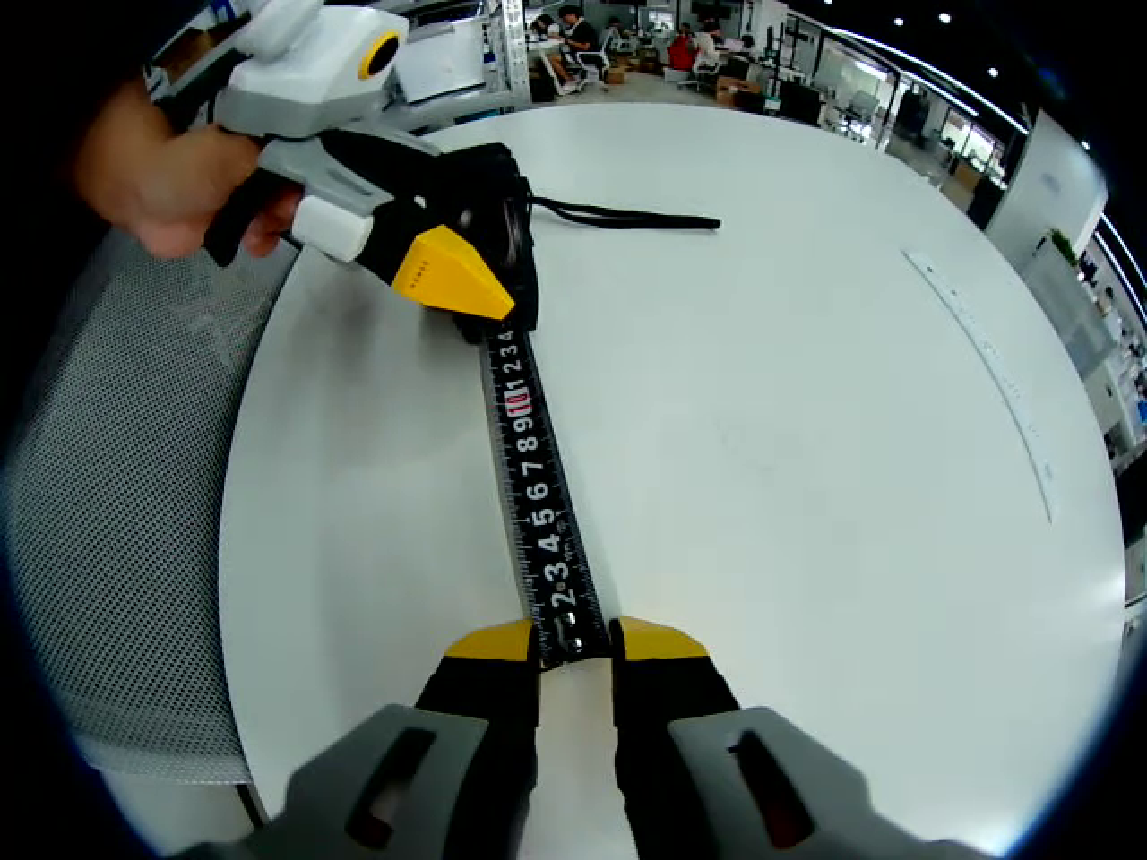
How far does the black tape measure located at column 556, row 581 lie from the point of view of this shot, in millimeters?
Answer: I'd say 117 millimeters.
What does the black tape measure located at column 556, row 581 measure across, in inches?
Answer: The black tape measure located at column 556, row 581: about 0.9 inches.
